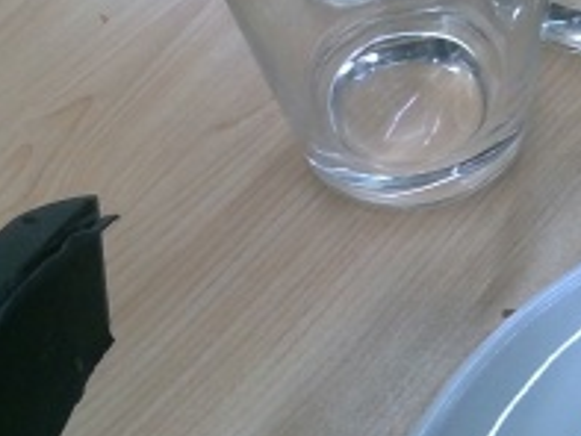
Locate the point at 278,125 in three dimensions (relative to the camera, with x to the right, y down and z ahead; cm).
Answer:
(-0.3, -2.8, 19.0)

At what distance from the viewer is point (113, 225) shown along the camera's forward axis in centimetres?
18.6

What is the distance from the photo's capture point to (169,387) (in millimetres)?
158

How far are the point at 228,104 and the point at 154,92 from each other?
2.8cm

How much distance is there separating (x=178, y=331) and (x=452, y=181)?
0.259 ft

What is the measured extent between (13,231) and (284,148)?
10.7 cm

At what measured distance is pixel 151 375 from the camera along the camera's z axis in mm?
160

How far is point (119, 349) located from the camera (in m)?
0.17

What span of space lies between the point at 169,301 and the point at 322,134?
60 mm

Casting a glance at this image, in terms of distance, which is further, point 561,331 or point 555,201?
point 555,201

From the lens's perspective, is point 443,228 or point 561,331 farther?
point 443,228

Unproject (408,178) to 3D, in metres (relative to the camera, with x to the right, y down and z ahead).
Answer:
(0.029, -0.010, 0.158)

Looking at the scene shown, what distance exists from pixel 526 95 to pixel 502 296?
0.157 feet

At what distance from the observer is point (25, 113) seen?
0.717ft

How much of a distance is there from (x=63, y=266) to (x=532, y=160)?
124mm

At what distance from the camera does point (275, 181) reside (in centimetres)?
18.0

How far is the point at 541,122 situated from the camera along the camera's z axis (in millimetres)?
169

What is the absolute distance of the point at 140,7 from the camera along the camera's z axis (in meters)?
0.23

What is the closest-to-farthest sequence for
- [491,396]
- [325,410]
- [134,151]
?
[491,396], [325,410], [134,151]

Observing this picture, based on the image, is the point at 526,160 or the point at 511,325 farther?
the point at 526,160

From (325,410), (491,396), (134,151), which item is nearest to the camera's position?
(491,396)

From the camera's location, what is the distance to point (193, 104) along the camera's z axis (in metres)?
0.20

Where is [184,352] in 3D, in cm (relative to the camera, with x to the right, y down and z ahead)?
(-2.6, 3.3, 16.1)
